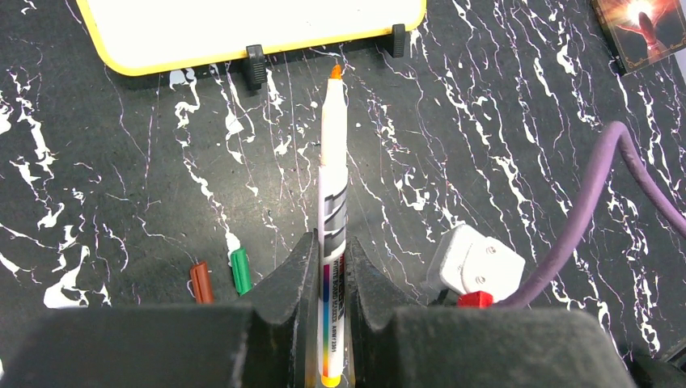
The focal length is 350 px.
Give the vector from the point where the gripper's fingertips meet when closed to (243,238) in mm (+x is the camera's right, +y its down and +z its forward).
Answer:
(-80, 18, 156)

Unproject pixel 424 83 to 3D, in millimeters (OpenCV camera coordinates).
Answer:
(96, -125, 384)

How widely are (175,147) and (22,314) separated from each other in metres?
0.163

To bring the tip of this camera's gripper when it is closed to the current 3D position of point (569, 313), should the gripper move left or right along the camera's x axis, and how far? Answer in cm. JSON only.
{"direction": "right", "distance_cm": 2.5}

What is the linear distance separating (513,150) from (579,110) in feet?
0.440

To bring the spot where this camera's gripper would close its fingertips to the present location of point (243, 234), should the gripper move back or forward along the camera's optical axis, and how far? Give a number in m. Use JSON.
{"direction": "forward", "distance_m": 0.156}

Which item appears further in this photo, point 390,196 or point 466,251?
point 390,196

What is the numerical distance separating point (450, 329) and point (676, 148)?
0.695 metres

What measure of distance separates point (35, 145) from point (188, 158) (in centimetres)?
10.9

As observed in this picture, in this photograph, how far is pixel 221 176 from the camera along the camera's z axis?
0.305 meters

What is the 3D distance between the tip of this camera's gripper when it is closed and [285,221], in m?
0.175

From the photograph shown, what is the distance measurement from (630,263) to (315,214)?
1.421 feet

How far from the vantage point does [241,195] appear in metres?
0.309

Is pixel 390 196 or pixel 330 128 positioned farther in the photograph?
pixel 390 196

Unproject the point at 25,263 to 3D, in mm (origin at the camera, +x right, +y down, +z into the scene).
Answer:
(-229, 49, 254)

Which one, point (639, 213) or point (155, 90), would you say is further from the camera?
point (639, 213)

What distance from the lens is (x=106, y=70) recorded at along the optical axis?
0.286 m

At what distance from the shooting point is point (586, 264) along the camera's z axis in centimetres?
43.0

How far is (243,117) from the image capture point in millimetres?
317

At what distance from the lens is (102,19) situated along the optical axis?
0.799 ft

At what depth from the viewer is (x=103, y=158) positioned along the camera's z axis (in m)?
0.278

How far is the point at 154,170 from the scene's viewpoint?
0.289 metres

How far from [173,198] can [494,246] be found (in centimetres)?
24.6

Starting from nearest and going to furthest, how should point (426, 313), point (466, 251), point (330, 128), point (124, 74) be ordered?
point (426, 313), point (330, 128), point (466, 251), point (124, 74)

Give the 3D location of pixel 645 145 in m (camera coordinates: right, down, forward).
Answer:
(0.439, -0.073, 0.492)

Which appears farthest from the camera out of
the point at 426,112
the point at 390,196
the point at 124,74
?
the point at 426,112

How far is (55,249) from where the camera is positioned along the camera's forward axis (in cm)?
26.1
